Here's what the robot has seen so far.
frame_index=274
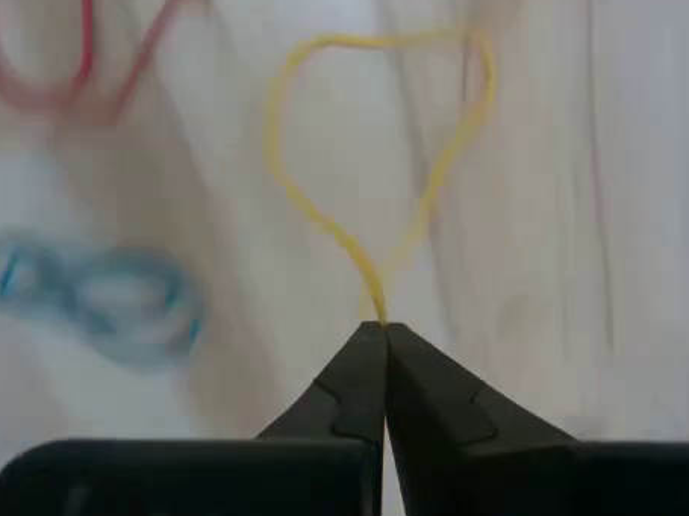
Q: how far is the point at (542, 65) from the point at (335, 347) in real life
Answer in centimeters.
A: My estimate is 13.3 cm.
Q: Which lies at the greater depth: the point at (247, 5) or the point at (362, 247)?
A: That would be the point at (362, 247).
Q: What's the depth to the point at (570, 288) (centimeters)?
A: I'd say 21.1 cm.
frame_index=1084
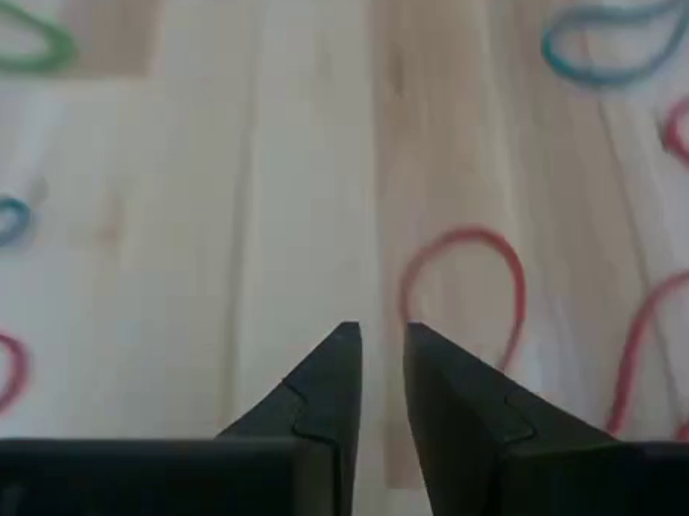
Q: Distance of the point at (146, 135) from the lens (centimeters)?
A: Depth: 18.0 cm.
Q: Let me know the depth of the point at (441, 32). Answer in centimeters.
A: Estimated at 18.5 cm.
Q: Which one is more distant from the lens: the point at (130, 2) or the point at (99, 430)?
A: The point at (130, 2).
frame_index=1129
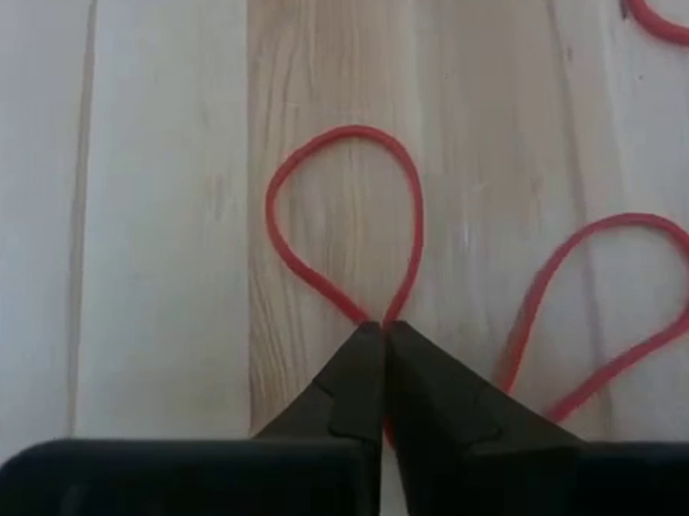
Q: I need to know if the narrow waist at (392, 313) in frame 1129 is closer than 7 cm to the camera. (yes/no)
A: no
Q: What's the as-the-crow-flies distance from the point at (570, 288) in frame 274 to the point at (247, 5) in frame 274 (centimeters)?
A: 16.7 cm
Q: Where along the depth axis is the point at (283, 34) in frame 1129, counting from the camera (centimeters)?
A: 12.4 cm.
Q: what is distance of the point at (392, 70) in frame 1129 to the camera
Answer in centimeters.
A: About 12.0 cm from the camera.
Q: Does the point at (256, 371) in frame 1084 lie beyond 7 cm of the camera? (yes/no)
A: yes
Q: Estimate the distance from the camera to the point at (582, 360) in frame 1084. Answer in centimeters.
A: Depth: 13.8 cm.
